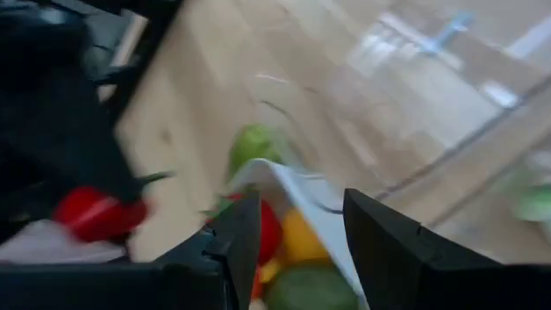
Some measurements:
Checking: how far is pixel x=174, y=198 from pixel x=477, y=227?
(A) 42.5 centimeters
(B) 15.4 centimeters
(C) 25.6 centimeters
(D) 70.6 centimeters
A
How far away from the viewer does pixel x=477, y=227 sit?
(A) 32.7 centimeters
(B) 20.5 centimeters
B
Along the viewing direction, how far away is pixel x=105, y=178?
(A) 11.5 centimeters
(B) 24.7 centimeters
A
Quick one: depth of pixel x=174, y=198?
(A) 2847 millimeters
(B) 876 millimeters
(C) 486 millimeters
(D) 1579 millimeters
C
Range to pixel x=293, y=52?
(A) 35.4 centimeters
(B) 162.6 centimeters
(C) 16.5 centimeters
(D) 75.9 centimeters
A
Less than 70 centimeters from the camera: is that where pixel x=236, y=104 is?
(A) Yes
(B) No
A
